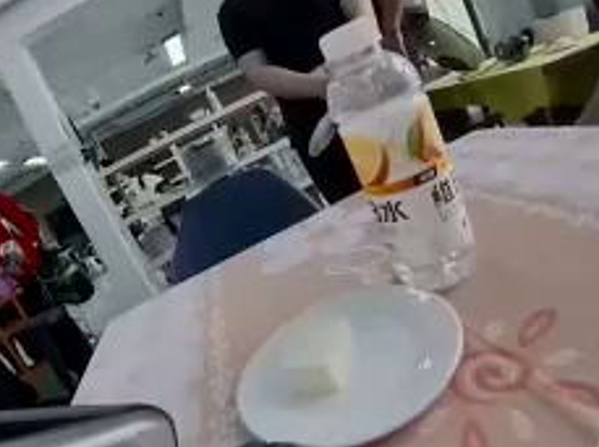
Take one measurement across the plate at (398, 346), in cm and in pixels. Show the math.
True size ≈ 14.5 cm
Edges: (243, 424), (458, 317)
Size in the image = √((458 - 243)² + (424 - 317)²) = 240 px
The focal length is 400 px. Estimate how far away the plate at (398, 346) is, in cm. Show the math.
Depth = focal length · true size / size in the image = 400 · 14.5 / 240 = 24.2 cm
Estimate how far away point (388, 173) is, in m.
0.243
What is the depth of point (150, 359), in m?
0.387
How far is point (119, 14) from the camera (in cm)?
300.4
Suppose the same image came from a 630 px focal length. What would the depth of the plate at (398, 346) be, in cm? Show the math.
Depth = focal length · true size / size in the image = 630 · 14.5 / 240 = 38.1 cm
